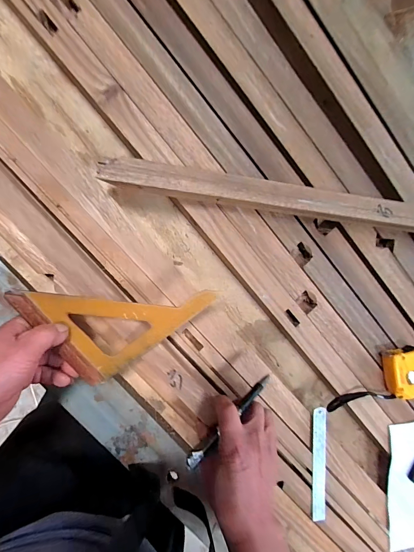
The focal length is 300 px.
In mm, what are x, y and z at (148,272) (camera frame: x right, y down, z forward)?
(-76, -3, 387)

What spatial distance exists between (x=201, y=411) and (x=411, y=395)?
0.993ft

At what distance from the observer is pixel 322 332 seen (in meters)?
0.42

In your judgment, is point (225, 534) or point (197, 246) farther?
point (197, 246)

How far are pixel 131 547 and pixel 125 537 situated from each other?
0.044ft

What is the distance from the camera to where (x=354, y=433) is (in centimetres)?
47.7

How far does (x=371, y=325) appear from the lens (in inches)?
17.31

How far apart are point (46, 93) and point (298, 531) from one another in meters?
0.71

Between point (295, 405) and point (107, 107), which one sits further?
point (295, 405)

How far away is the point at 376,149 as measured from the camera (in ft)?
1.40

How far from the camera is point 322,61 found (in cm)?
41.2

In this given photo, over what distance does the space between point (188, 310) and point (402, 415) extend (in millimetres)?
385

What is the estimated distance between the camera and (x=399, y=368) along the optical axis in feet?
1.36

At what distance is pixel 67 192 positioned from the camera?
1.205 feet

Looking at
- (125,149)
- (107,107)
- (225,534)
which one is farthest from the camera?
(125,149)

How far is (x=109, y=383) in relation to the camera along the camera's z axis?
0.43 meters

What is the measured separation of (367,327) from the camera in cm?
44.0

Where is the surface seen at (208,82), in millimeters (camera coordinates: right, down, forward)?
(2, -244, 385)

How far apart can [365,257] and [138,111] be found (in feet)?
1.19

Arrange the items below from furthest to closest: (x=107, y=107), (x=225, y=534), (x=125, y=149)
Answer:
1. (x=125, y=149)
2. (x=107, y=107)
3. (x=225, y=534)

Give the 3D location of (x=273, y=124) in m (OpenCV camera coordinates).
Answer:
(0.087, -0.199, 0.403)

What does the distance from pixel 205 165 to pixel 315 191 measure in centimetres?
14.3

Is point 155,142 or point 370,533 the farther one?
point 370,533
